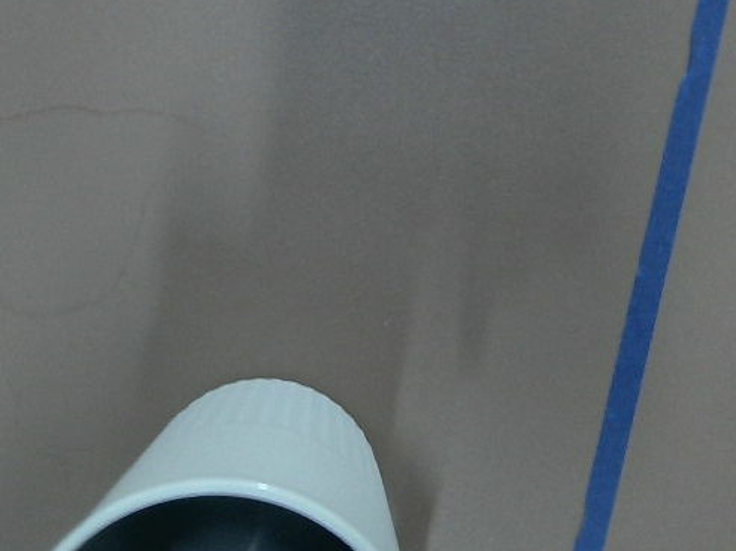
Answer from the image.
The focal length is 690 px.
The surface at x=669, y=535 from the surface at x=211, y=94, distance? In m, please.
Approximately 0.21 metres.

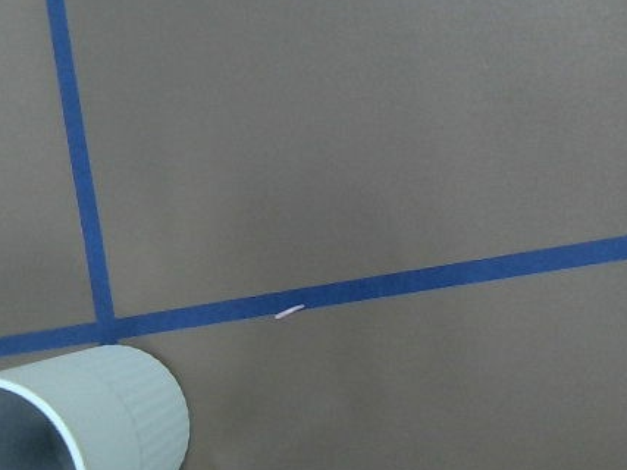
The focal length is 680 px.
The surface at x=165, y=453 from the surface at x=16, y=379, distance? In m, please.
Approximately 0.08 metres.

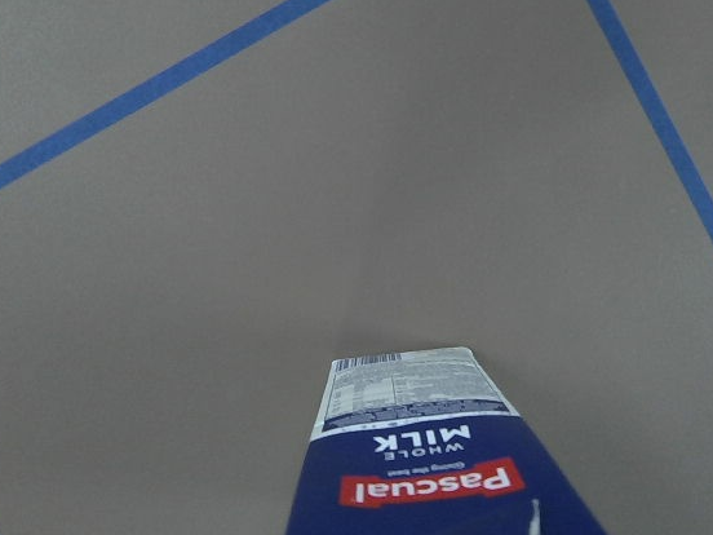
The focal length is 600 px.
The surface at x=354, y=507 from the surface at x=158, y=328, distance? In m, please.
Approximately 0.18 metres.

